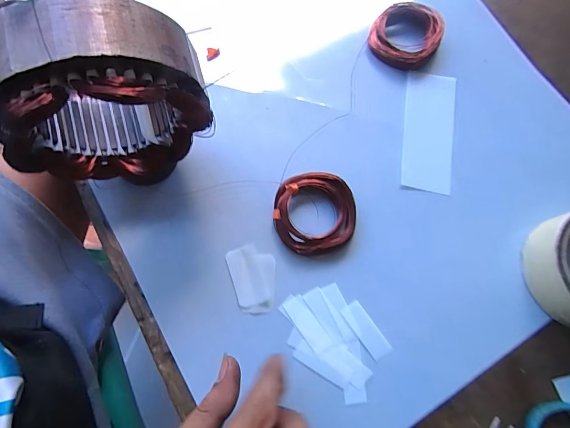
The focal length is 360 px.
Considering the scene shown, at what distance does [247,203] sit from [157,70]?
12.5 cm

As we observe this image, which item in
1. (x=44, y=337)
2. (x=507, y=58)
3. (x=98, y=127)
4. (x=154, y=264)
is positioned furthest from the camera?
(x=44, y=337)

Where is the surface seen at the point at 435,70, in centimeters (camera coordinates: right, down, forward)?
(13.8, -13.2, 33.0)

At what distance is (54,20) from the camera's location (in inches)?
6.40

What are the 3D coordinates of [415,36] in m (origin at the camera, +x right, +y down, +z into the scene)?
(0.118, -0.160, 0.323)

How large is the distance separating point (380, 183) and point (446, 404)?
0.169 m

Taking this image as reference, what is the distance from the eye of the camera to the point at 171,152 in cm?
26.3

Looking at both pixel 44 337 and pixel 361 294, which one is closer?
pixel 361 294

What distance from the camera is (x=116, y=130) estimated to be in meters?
0.257

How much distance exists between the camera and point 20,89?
166 millimetres

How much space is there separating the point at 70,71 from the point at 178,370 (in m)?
0.201

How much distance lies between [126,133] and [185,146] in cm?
4.4

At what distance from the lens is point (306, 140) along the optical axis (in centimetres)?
28.7

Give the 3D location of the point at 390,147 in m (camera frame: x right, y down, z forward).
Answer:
(0.089, -0.056, 0.305)

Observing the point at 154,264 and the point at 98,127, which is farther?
the point at 154,264

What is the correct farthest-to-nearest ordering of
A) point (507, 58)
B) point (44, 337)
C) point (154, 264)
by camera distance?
point (44, 337)
point (507, 58)
point (154, 264)

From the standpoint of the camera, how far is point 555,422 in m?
0.262

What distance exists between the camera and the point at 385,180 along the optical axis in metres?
0.300

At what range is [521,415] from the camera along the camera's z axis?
26.1cm

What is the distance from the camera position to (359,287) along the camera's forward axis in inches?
10.99

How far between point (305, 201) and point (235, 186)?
0.188 feet

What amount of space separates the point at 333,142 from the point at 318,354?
16.2cm

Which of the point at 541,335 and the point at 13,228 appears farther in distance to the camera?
the point at 13,228
